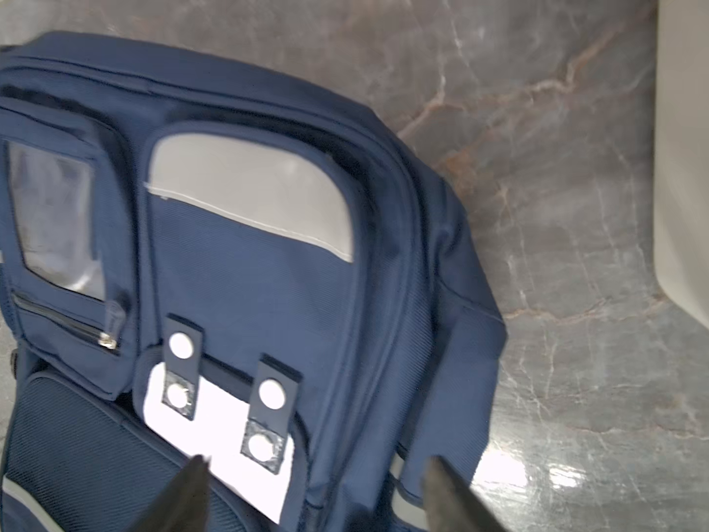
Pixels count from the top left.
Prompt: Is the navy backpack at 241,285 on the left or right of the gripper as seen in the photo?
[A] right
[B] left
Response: [B]

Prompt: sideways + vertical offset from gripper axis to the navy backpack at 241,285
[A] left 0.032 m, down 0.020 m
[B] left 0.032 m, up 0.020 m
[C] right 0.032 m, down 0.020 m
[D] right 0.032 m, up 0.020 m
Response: [B]

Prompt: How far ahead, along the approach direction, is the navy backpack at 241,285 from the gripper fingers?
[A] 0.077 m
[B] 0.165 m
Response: [A]

